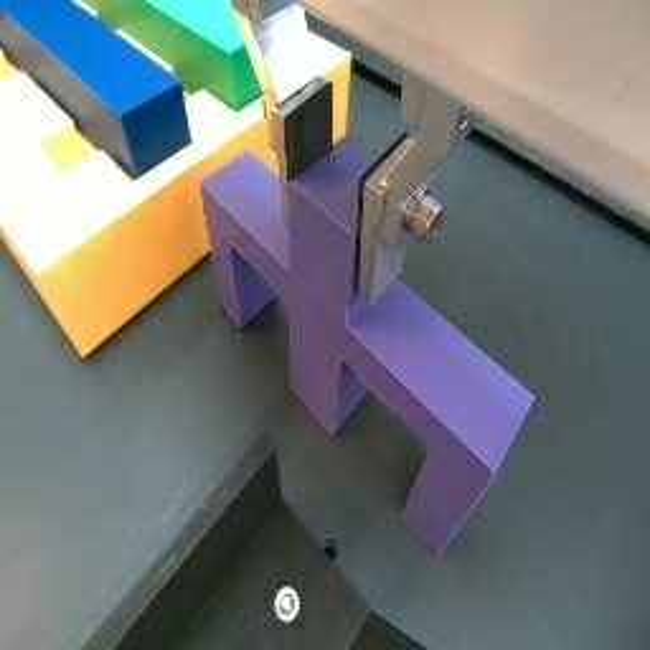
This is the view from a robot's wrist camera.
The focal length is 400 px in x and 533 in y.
I want the one farther from the camera, the point at x=239, y=570 or the point at x=153, y=237.
In this photo, of the point at x=239, y=570 and the point at x=153, y=237, the more distant one is the point at x=153, y=237.

From the camera's point of view, is the point at x=361, y=407 or the point at x=377, y=313 farther away?
Comparing the point at x=377, y=313 with the point at x=361, y=407, the object at greater depth is the point at x=361, y=407.

Is the point at x=87, y=82 nearer than 50 centimetres to the camera or not?
Yes

closer one? the point at x=74, y=224 / the point at x=572, y=359
Of the point at x=74, y=224 and the point at x=572, y=359, the camera is closer to the point at x=74, y=224.

